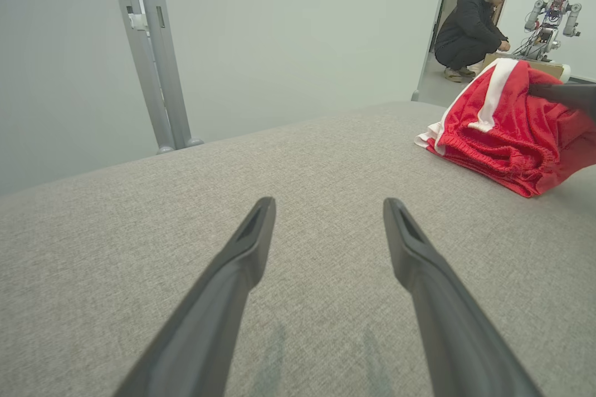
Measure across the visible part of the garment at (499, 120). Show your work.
Real size ≈ 14.9 cm
Edge pixels: (464, 89), (566, 178)
Size in pixels = sqrt((566 - 464)^2 + (178 - 89)^2) = 135 px
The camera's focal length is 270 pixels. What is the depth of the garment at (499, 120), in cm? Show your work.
Depth = focal length * real size / size in pixels = 270 * 14.9 / 135 = 29.8 cm
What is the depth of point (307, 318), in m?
0.150
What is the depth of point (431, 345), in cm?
6.7
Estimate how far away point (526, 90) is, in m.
0.304
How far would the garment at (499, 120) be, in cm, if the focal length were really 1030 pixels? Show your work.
Depth = focal length * real size / size in pixels = 1030 * 14.9 / 135 = 113.7 cm
